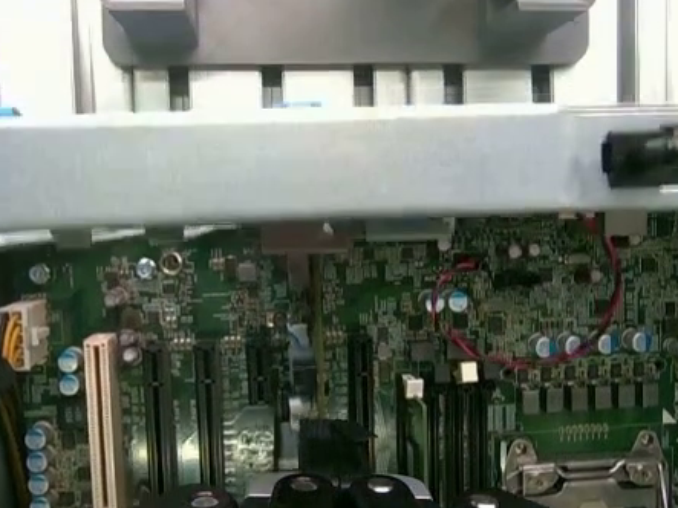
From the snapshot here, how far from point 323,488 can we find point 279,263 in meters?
0.14

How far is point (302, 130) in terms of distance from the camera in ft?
0.30

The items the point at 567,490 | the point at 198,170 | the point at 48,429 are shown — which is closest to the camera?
the point at 198,170

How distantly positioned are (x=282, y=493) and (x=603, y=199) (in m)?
0.07

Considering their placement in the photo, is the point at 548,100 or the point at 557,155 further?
the point at 548,100

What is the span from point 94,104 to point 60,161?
18.1 centimetres

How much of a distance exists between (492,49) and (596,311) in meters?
0.12

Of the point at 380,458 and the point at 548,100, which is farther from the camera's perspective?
the point at 548,100

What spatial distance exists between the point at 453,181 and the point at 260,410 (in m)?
0.17

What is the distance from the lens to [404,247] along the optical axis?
0.25m

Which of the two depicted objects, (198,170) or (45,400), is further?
(45,400)

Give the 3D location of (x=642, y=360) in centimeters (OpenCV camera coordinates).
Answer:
(12.9, 4.5, 26.3)

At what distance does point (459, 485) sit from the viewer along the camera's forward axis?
255 mm

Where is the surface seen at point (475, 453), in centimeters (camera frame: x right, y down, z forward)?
(5.7, 8.3, 25.5)

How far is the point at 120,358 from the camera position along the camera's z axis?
234mm

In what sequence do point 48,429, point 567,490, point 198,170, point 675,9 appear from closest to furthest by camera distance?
1. point 198,170
2. point 48,429
3. point 567,490
4. point 675,9

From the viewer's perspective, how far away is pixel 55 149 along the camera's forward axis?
0.09 m

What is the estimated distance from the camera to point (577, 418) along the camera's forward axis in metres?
0.26

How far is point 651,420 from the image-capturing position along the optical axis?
265mm

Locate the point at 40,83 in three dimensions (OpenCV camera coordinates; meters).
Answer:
(-0.126, -0.072, 0.246)

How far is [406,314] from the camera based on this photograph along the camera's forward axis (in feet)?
0.82

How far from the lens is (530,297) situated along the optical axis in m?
0.26
